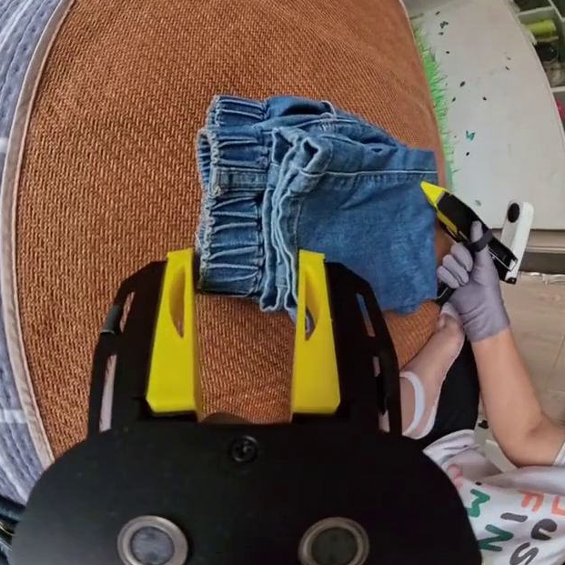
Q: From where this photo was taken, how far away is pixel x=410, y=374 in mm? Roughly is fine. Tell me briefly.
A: Roughly 515 mm from the viewpoint.
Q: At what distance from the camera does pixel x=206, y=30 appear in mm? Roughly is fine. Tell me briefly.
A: Looks like 198 mm.
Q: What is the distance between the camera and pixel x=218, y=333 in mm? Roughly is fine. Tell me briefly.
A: The depth is 244 mm.
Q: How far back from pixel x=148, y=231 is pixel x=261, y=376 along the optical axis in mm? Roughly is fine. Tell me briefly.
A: About 78 mm.
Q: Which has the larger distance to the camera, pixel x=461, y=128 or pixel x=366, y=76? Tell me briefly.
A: Pixel x=461, y=128, I'd say.
